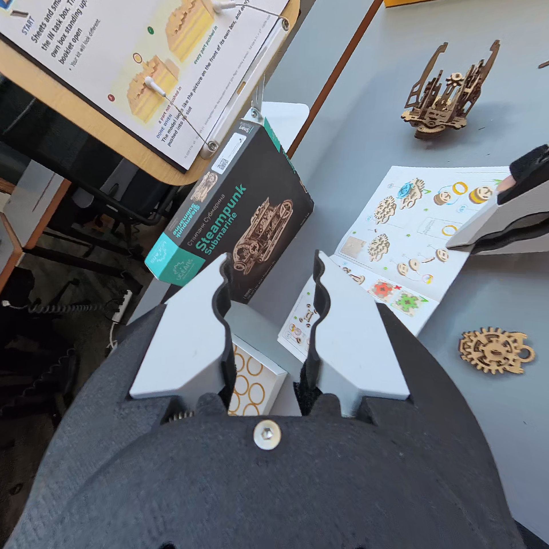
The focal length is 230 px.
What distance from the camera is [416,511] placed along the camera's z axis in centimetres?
4.0

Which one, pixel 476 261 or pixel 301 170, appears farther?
pixel 301 170

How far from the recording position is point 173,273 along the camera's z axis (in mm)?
249

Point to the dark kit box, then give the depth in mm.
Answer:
(237, 214), 266 mm

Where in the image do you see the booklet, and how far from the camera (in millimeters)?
[410, 237], 292 millimeters

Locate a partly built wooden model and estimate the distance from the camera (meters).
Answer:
(439,98), 0.278 meters

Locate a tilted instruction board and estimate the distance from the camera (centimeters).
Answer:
[148,59], 26.2 centimeters

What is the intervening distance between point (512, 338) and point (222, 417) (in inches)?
11.16

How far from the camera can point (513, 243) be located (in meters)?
0.207

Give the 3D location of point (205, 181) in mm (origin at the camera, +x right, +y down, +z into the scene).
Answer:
(-73, -99, 244)

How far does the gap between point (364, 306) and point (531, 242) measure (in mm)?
221

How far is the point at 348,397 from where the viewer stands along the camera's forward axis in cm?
6.5

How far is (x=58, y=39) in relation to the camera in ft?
0.737

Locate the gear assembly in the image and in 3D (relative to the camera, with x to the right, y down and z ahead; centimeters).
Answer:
[496,350], at (20.5, 7.1, 21.3)

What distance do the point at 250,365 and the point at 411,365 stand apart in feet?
1.025

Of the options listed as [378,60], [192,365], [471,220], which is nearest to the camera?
[192,365]

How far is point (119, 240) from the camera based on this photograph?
2.068m

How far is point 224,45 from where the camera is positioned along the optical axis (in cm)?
29.2

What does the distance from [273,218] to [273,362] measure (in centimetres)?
20.5

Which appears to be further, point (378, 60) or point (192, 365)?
point (378, 60)

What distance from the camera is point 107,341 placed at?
1786 millimetres

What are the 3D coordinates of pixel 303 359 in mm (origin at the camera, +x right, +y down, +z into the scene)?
(40, 116, 314)
